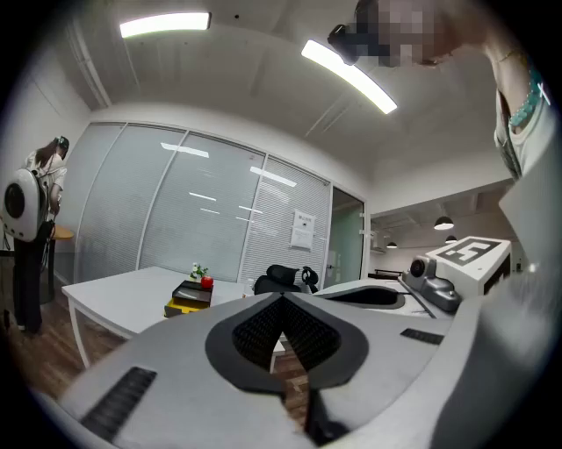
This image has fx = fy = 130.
Estimate, in the real 3D scene, the distance from the spot at pixel column 363, row 223 to the spot at pixel column 355, row 182.
Options: 1.7 m | 0.8 m | 0.4 m
0.8 m
Please tell me the depth of the spot at pixel column 336, row 252 as seen from the camera.
Options: 0.2 m | 0.5 m | 1.1 m | 2.4 m
2.4 m
Need depth of the spot at pixel column 325, row 181 from the camera.
Options: 1.2 m | 2.0 m
2.0 m
ok so the spot at pixel column 206, row 287 and the spot at pixel column 355, row 182, which one is further away from the camera in this shot
Options: the spot at pixel column 355, row 182 | the spot at pixel column 206, row 287
the spot at pixel column 355, row 182
What's the distance to the spot at pixel column 393, row 171 from the camera position?
Options: 2.1 m | 1.0 m
2.1 m
From the camera, how far is the spot at pixel column 394, row 147?
Options: 1.2 m | 3.6 m | 2.1 m
2.1 m
Work out how far the spot at pixel column 363, row 223 is from the camera's viewpoint.
Options: 1.4 m | 0.9 m | 2.3 m
2.3 m
